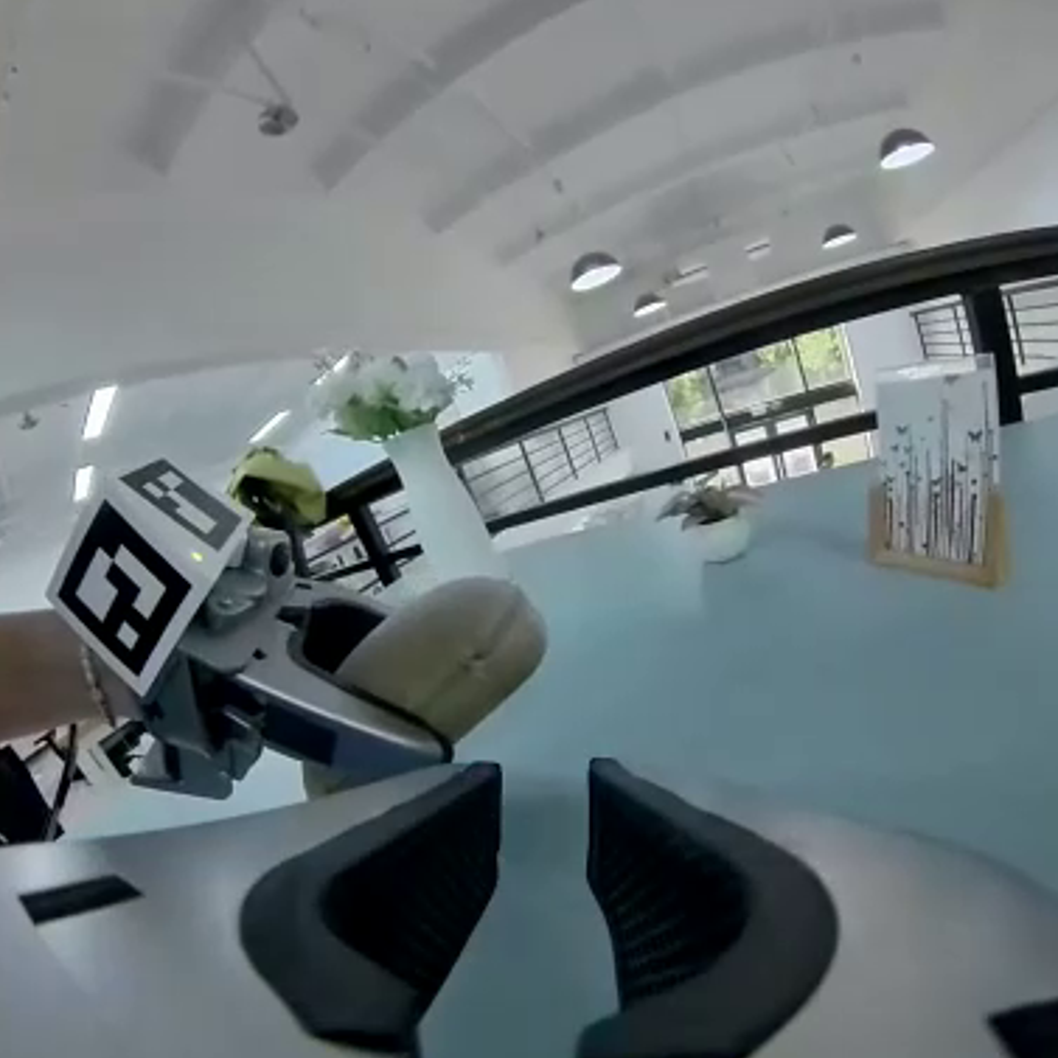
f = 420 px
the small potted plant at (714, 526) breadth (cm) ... 7.8
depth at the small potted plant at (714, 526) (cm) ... 37.9
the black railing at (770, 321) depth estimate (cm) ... 56.0
